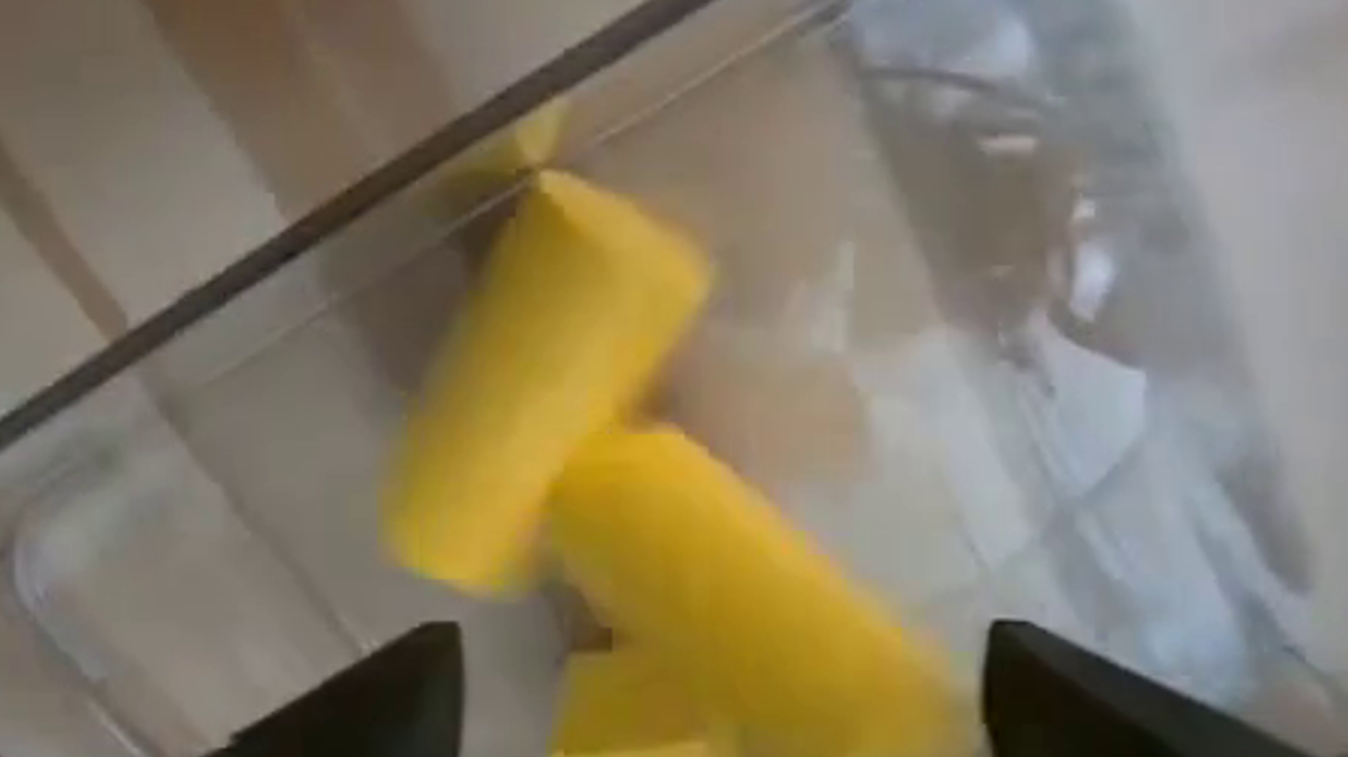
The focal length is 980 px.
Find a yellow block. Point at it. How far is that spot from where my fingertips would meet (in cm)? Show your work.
Where the fingertips would meet: pixel (718, 667), depth ≈ 10.9 cm
Yellow block: pixel (595, 281), depth ≈ 14.3 cm
Forward = object depth − fingertip depth = 14.3 − 10.9 = 3.4 cm
Right of the fingertips ≈ -1.5 cm
Down from the fingertips ≈ -5.1 cm
Distance = √(forward² + right² + down²) = √(3.4² + (-1.5)² + (-5.1)²) = 6.3 cm
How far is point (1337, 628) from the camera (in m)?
0.186
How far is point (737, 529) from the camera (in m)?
0.160
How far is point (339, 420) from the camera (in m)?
0.184
